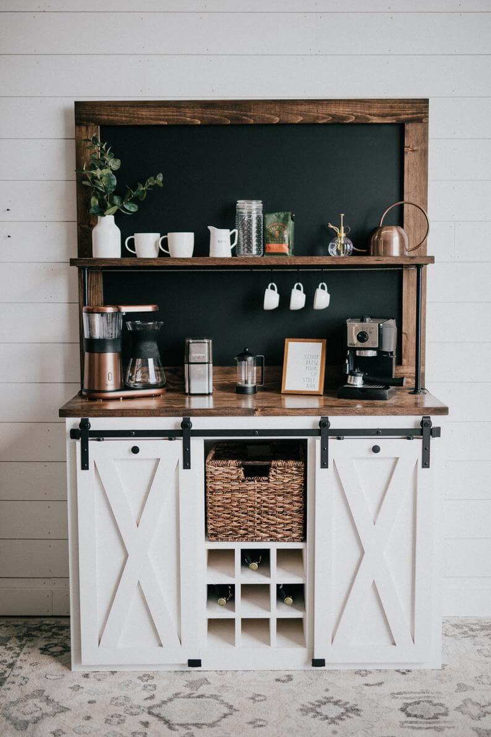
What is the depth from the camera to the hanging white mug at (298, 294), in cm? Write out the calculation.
Edge pixels: (299, 282), (296, 310)
Real size across the view ≈ 11.7 cm
Apparent size = √((299 − 296)² + (310 − 282)²) = 28 px
Focal length ≈ 680 px
Depth = focal length × real size ÷ apparent size = 680 × 11.7 ÷ 28 = 284.1 cm
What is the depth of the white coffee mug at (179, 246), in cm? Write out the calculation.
Edge pixels: (159, 245), (194, 245)
Real size across the view ≈ 14.2 cm
Apparent size = 194 − 159 = 35 px
Depth = focal length × real size ÷ apparent size = 680 × 14.2 ÷ 35 = 275.9 cm
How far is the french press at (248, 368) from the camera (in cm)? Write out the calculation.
Edge pixels: (246, 348), (247, 394)
Real size across the view ≈ 18.6 cm
Apparent size = √((247 − 246)² + (394 − 348)²) = 46 px
Depth = focal length × real size ÷ apparent size = 680 × 18.6 ÷ 46 = 275.0 cm
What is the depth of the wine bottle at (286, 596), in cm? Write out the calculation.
Edge pixels: (278, 585), (291, 606)
Real size across the view ≈ 9.6 cm
Apparent size = √((291 − 278)² + (606 − 585)²) = 25 px
Depth = focal length × real size ÷ apparent size = 680 × 9.6 ÷ 25 = 261.1 cm
